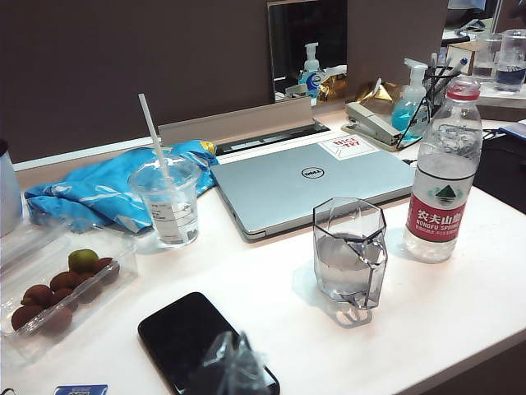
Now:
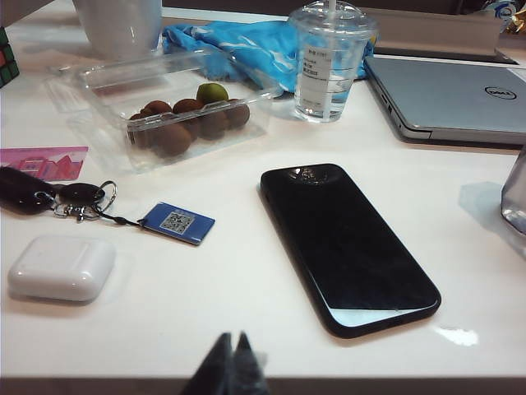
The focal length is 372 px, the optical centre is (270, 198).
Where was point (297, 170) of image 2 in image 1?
[166, 311]
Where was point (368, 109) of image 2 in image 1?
[219, 217]
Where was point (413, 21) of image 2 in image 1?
[243, 117]
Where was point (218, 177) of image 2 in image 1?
[103, 339]
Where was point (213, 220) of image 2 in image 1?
[106, 386]
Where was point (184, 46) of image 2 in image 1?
[48, 211]
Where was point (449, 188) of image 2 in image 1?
[284, 277]
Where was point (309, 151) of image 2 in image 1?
[176, 281]
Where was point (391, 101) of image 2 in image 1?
[234, 209]
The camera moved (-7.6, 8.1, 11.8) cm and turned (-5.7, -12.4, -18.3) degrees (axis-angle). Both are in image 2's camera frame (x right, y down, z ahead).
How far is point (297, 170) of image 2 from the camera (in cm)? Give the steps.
Same point in image 1: (166, 311)
Lens distortion: small
Without the rotation = (166, 311) rotated by (5.7, 12.4, 18.3) degrees = (227, 245)
Parallax in y = 245 − 170 = 75 px
Pixels from centre = 245 − 198 = 47 px
Depth = (focal length × move down − pixels from centre × move ahead) ÷ parallax = (372 × 8.1 − 47 × 11.8) ÷ 75 = (3013.2 − 554.6) ÷ 75 = 2458.6 ÷ 75 = 32.8 cm
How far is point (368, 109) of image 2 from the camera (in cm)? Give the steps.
Same point in image 1: (219, 217)
Lens distortion: small
Without the rotation = (219, 217) rotated by (5.7, 12.4, 18.3) degrees = (301, 176)
Parallax in x = 301 − 368 = -67 px
Pixels from centre = 301 − 270 = 31 px
Depth = (focal length × move right − pixels from centre × move ahead) ÷ parallax = (372 × (-7.6) − 31 × 11.8) ÷ (-67) = (-2827.2 − 365.8) ÷ (-67) = -3193 ÷ (-67) = 47.7 cm
